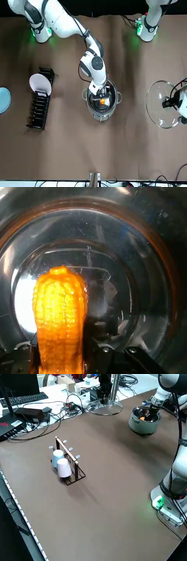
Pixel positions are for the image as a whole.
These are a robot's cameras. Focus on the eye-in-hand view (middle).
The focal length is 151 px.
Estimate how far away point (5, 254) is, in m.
0.173
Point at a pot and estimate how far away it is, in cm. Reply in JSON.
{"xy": [149, 257], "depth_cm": 15.8}
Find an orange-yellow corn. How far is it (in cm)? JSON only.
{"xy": [59, 311], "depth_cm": 10.8}
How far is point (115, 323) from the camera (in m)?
0.163
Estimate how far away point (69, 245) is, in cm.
16.8
